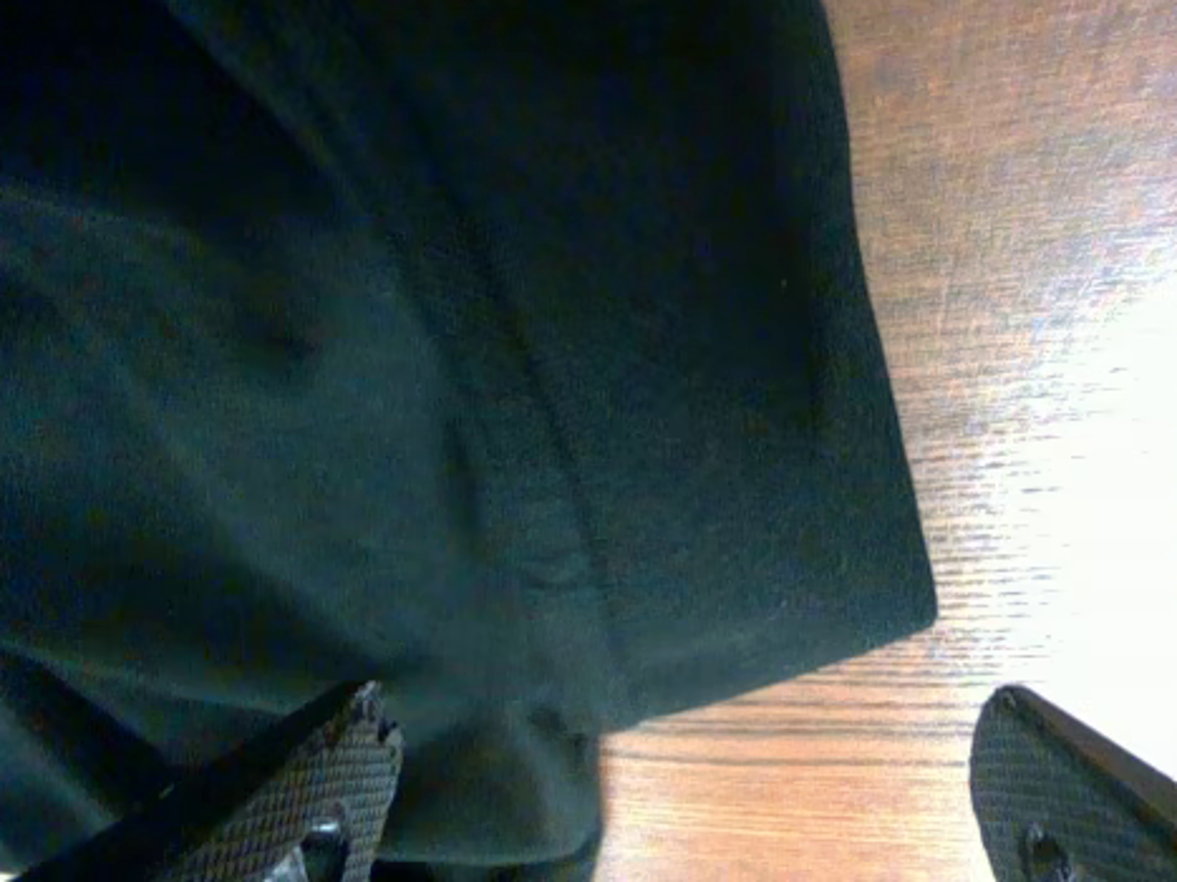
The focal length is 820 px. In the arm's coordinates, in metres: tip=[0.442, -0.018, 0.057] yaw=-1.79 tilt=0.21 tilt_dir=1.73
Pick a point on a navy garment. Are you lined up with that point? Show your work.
Navy garment: pixel (389, 386)
Going straight down, the gripper lands at: (752, 447)
Offset right in the picture ≈ -0.062 m
Offset up in the picture ≈ 0.014 m
Picture right, in the arm's axes = (cos(yaw), sin(yaw)) = (cos(-1.79), sin(-1.79)) = (-0.217, -0.976)
Picture up, in the arm's axes = (-sin(yaw), cos(yaw)) = (0.976, -0.217)
Move = offset right · picture right + offset up · picture up = -0.062 · (-0.217, -0.976) + 0.014 · (0.976, -0.217) = (0.027, 0.057) m
New position = tip + move = (0.442, -0.018) + (0.027, 0.057) = (0.469, 0.039) m
Distance to move = √(0.027² + 0.057²) = 0.063 m
Lined up (within 0.02 m)? 0.063 ≥ 0.02, so no
